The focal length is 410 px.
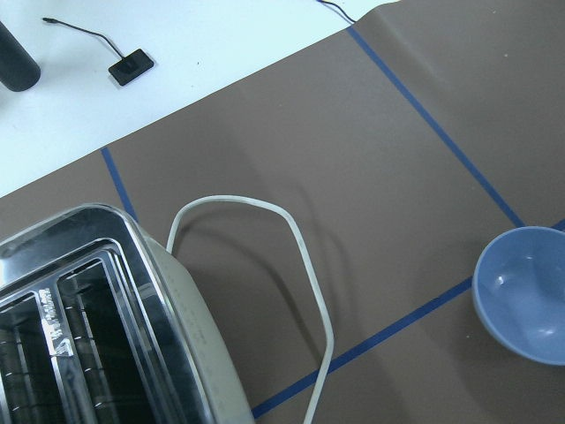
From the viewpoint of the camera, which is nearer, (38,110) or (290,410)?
(290,410)

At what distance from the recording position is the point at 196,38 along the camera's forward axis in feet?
2.18

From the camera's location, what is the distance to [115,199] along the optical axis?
532 mm

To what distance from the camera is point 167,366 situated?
275 mm

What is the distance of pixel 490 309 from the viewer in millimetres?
441

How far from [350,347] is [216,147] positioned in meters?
0.30

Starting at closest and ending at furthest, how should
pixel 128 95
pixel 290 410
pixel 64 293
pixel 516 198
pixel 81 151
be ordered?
1. pixel 64 293
2. pixel 290 410
3. pixel 516 198
4. pixel 81 151
5. pixel 128 95

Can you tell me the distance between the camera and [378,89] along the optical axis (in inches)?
22.30

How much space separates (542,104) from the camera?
1.763ft

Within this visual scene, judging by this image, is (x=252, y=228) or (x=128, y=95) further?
(x=128, y=95)

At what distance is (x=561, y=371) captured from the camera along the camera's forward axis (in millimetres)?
418

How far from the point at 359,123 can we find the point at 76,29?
0.52m

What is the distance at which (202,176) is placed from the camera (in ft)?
1.76

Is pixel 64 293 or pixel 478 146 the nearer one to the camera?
pixel 64 293

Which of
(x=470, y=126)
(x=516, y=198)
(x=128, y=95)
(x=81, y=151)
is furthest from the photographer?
(x=128, y=95)

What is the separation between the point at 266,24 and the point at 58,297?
1.752ft

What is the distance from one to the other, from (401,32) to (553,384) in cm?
49.0

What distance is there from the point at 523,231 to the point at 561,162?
0.15 metres

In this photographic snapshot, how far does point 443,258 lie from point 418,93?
234 mm

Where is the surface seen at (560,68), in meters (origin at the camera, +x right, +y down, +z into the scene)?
(0.380, -0.199, 0.557)

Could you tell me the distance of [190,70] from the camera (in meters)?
0.64

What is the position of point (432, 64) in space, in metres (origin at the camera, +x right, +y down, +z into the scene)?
(0.211, -0.211, 0.577)

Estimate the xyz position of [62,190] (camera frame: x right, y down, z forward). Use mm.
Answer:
(-292, -31, 543)
